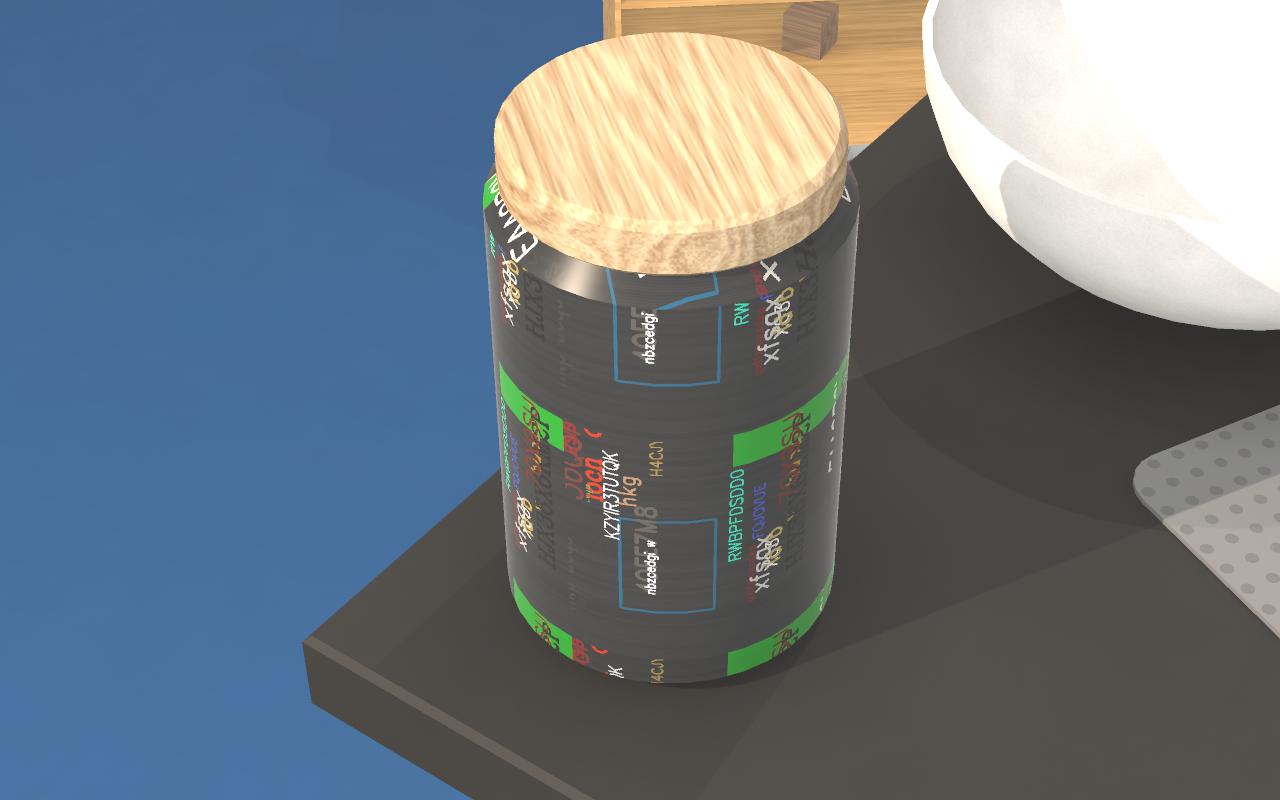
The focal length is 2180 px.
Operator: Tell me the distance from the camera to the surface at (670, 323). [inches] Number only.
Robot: 18.9
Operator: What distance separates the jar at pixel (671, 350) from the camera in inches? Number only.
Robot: 19.1
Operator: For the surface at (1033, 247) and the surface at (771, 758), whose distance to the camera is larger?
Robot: surface at (1033, 247)
